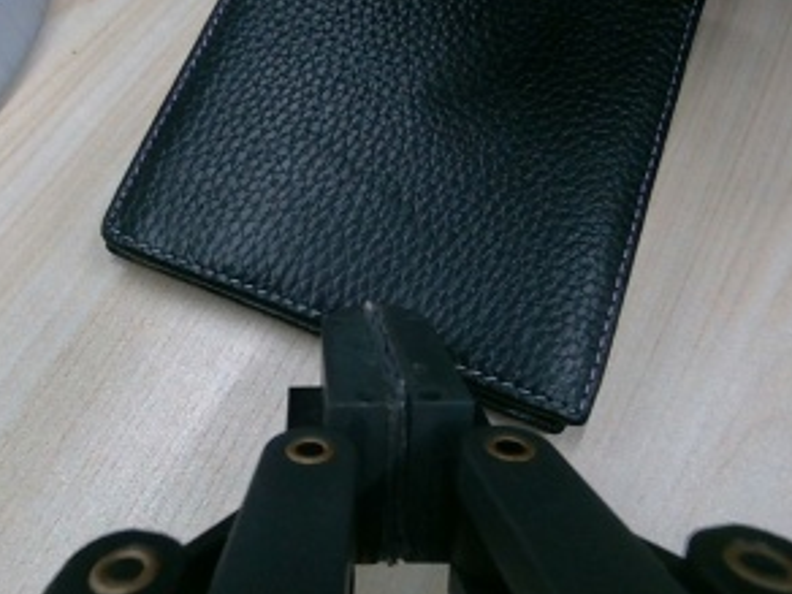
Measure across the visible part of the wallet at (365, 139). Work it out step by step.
Real size ~ 9.7 cm
Edges: (173, 88), (645, 215)
Size in the image = sqrt((645 - 173)**2 + (215 - 88)**2) = 489 px
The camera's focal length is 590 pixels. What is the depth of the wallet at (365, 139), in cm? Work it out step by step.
Depth = focal length * real size / size in the image = 590 * 9.7 / 489 = 11.7 cm
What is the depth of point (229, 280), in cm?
11.1
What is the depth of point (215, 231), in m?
0.113
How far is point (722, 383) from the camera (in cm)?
11.1
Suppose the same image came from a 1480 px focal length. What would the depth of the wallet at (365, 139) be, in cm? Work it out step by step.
Depth = focal length * real size / size in the image = 1480 * 9.7 / 489 = 29.4 cm
